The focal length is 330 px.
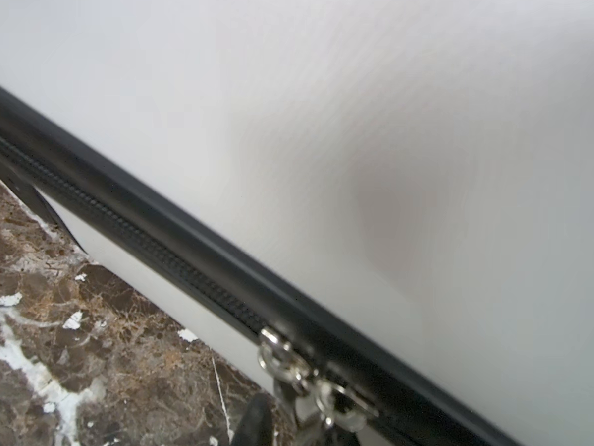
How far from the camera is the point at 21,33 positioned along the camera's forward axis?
2.62 inches

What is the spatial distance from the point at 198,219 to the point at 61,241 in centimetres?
19.1

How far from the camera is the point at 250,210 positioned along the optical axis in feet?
0.209

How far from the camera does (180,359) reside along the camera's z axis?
180 millimetres

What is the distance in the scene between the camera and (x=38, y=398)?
0.162 metres

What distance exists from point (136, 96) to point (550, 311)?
73 millimetres

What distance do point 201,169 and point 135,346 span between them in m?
0.155

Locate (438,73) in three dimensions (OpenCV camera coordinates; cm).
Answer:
(1.6, -1.6, 3.9)

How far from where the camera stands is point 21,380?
166 mm

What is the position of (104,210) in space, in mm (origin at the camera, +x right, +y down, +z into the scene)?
(-49, -3, 84)

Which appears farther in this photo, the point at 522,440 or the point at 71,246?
the point at 71,246

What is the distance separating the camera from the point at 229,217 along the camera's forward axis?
6.7 centimetres

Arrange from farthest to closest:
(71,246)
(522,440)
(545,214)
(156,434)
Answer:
(71,246)
(156,434)
(522,440)
(545,214)

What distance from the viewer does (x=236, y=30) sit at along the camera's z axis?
0.044 m

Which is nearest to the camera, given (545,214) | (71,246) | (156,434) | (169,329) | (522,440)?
(545,214)

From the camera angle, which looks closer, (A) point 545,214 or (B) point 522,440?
(A) point 545,214

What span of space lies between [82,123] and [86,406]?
150mm

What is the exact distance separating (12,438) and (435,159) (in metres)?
0.209

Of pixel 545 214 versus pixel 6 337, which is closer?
pixel 545 214

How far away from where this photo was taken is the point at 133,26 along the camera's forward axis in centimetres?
5.2

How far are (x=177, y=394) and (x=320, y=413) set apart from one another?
12.4 centimetres

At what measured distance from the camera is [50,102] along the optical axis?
7.3 cm

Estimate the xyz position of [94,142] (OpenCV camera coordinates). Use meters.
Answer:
(-0.044, -0.016, 0.071)
